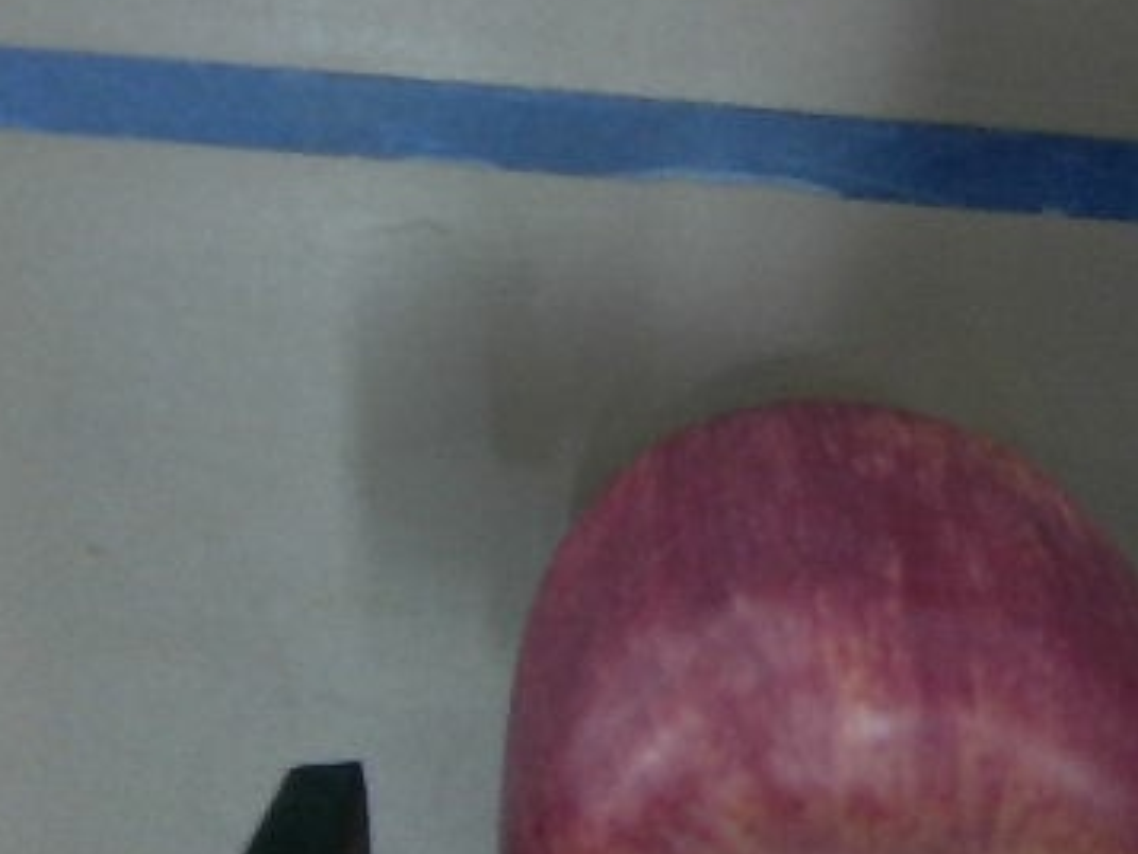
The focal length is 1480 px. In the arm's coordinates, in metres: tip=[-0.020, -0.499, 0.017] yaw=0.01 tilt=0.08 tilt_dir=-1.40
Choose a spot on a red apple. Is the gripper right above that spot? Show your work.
Red apple: at (865, 740)
Where the gripper would land: (808, 790)
Gap right in the image ≈ 0.003 m
Gap up in the image ≈ 0.024 m
Image right, in the arm's axes = (cos(yaw), sin(yaw)) = (cos(0.01), sin(0.01)) = (1.000, 0.010)
Image up, in the arm's axes = (-sin(yaw), cos(yaw)) = (-0.010, 1.000)
Move = gap right × image right + gap up × image up = 0.003 × (1.000, 0.010) + 0.024 × (-0.010, 1.000) = (0.003, 0.024) m
New position = tip + move = (-0.020, -0.499) + (0.003, 0.024) = (-0.017, -0.475) m
Length of the move = √(0.003² + 0.024²) = 0.024 m
Lined up (within 0.02 m)? 0.024 ≥ 0.02, so no
